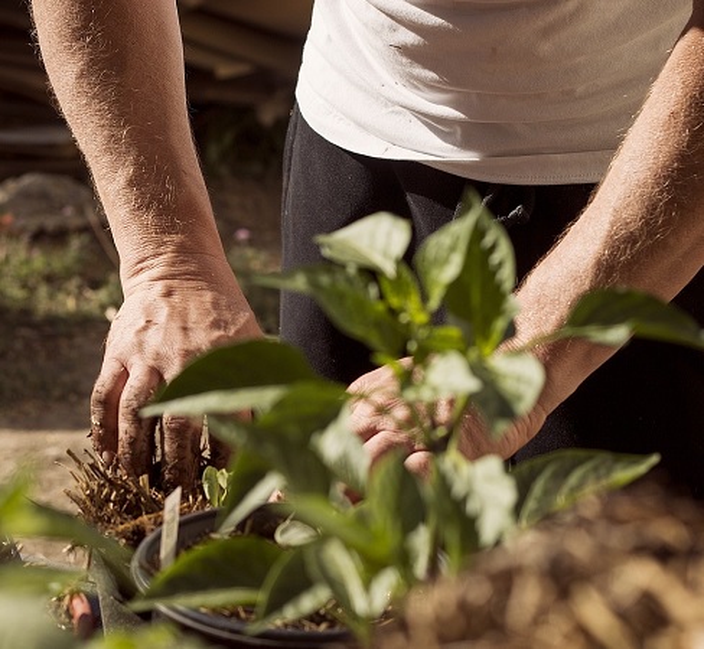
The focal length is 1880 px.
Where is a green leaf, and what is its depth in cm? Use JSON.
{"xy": [240, 369], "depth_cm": 109.0}
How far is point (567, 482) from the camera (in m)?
1.057
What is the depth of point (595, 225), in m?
1.563
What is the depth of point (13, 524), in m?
0.976
